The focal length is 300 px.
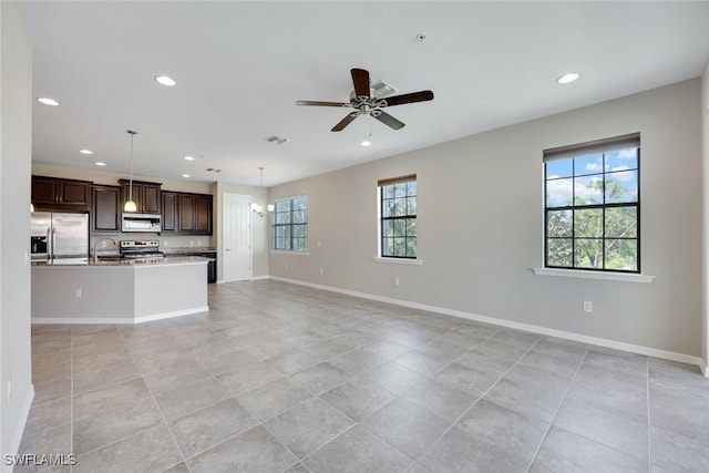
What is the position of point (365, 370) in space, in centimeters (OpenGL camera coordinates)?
(10, -127, -285)

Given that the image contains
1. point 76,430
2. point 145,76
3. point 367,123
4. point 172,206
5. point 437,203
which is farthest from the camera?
point 172,206

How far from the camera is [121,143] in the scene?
15.5 feet

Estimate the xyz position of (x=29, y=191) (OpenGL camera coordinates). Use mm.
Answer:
(-2471, 345, -2285)

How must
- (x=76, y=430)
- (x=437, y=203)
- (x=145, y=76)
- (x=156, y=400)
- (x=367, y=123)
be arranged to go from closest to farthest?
(x=76, y=430)
(x=156, y=400)
(x=145, y=76)
(x=367, y=123)
(x=437, y=203)

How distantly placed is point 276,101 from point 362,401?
3.07m

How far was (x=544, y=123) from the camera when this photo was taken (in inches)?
150

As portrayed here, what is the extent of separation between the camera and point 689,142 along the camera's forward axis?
294cm

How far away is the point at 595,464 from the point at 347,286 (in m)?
5.06

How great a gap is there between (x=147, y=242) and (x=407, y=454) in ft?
25.1

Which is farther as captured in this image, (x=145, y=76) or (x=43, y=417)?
(x=145, y=76)

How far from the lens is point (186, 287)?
491 centimetres

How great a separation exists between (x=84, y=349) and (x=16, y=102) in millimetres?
2747

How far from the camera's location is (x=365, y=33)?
222 centimetres

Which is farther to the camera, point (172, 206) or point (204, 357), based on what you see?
point (172, 206)

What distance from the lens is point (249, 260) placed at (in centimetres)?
866

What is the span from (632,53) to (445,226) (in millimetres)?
2815

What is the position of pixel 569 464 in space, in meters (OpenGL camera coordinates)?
(1.21, -1.29, -1.69)

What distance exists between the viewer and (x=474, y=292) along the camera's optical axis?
4473 millimetres

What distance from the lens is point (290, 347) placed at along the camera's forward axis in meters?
3.43

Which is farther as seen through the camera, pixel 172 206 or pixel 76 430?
pixel 172 206

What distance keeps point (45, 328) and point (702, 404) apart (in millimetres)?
7034

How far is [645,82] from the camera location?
2979 millimetres
